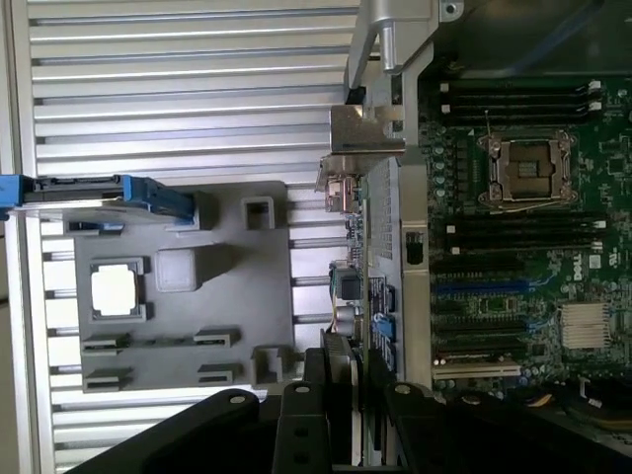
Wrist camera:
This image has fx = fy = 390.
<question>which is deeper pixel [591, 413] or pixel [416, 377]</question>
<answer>pixel [591, 413]</answer>
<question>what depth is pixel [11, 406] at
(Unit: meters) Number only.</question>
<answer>0.400</answer>
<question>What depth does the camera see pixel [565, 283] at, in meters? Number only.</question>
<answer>0.389</answer>
